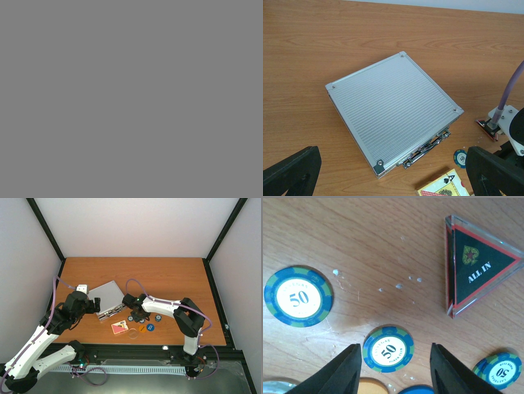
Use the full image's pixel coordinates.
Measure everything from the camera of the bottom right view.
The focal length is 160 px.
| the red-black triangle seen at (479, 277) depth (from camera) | 11.3 cm |
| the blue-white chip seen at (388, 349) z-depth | 12.2 cm |
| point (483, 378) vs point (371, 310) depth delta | 2.7 cm |
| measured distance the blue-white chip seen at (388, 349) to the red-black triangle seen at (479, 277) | 8.5 cm |
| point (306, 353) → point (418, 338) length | 8.4 cm |
